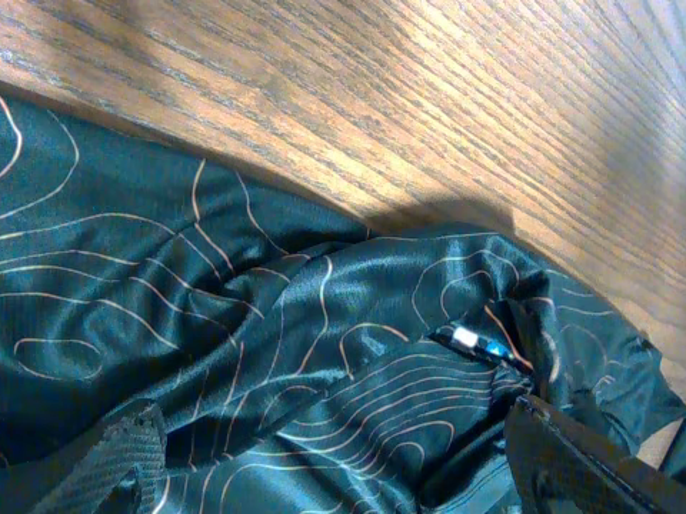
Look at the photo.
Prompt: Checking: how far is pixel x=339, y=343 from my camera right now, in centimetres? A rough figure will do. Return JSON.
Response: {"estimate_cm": 21}

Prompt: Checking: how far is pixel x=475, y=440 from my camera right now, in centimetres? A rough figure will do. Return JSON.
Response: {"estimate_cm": 29}

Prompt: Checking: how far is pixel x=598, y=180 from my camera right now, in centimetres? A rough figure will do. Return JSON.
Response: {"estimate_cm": 30}

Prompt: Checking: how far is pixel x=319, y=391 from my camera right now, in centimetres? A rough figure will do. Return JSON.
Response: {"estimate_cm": 22}

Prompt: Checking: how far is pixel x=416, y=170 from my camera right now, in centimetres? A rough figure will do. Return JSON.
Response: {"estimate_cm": 23}

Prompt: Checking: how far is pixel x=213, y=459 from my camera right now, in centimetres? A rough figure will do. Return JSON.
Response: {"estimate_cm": 20}

